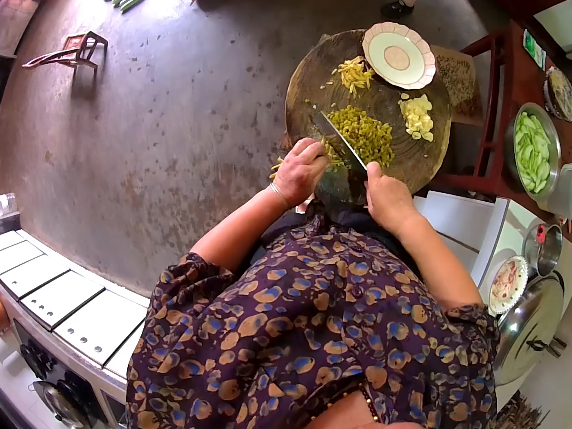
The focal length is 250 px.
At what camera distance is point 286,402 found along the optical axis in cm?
12.7

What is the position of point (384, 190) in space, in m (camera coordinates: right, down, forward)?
(0.154, -0.040, 0.376)

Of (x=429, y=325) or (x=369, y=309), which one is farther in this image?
(x=369, y=309)

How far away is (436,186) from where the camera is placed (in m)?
1.147

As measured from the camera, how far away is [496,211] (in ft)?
1.775

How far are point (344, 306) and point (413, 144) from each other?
0.421 metres

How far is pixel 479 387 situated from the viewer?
157 mm

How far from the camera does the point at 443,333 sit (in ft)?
0.621

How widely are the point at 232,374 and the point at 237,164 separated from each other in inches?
47.49

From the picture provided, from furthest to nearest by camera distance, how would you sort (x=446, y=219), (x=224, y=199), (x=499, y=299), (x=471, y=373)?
(x=224, y=199) > (x=446, y=219) > (x=499, y=299) > (x=471, y=373)

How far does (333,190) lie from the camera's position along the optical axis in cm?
50.6

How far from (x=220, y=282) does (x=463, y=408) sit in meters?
0.320

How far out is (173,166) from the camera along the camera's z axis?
130.7 cm

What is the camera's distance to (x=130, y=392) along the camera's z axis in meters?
0.159

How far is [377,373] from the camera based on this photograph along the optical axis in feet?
0.507

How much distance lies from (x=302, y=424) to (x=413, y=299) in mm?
153

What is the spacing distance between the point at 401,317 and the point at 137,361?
10.12 inches

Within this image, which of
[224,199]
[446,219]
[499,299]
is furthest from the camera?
[224,199]

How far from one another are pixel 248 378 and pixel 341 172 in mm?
418

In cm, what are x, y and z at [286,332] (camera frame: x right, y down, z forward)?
(0.0, 9.9, 19.5)

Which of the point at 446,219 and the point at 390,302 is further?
the point at 446,219

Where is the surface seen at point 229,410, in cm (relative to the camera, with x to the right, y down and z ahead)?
(-4.6, 14.9, 14.7)
